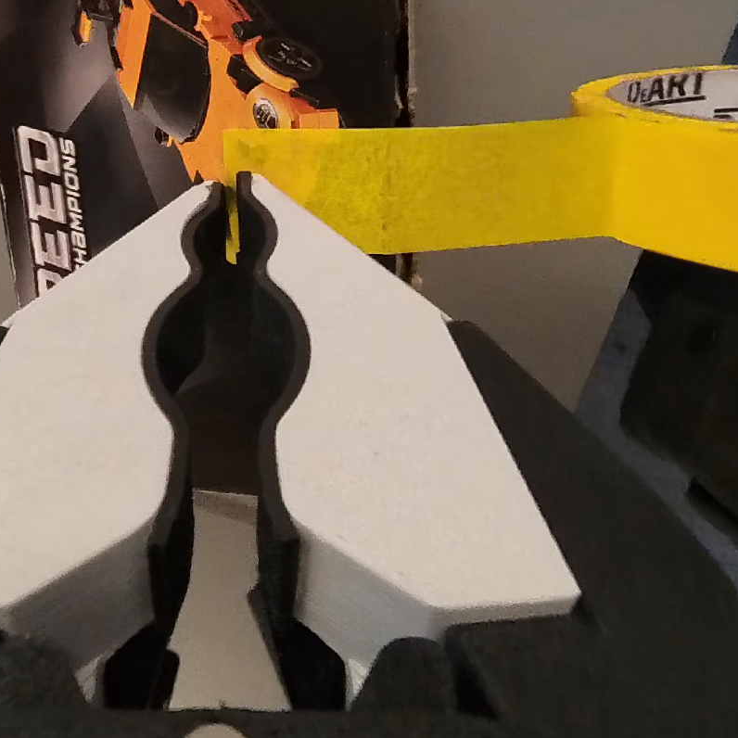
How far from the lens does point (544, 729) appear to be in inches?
2.49

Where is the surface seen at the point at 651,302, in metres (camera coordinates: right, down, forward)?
(0.205, -0.058, 0.605)

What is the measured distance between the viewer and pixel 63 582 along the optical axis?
0.215ft

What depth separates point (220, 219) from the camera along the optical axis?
4.67 inches

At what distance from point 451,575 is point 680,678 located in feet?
0.060

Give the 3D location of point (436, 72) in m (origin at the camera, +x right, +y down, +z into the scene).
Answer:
(0.034, -0.158, 0.384)

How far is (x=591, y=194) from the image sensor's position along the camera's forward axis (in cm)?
15.5

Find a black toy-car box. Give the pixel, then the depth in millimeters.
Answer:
[186,56], 137 millimeters

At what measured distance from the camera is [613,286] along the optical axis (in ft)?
1.420

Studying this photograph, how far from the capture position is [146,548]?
70 millimetres

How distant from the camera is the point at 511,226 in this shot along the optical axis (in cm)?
15.4

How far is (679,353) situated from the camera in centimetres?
47.7
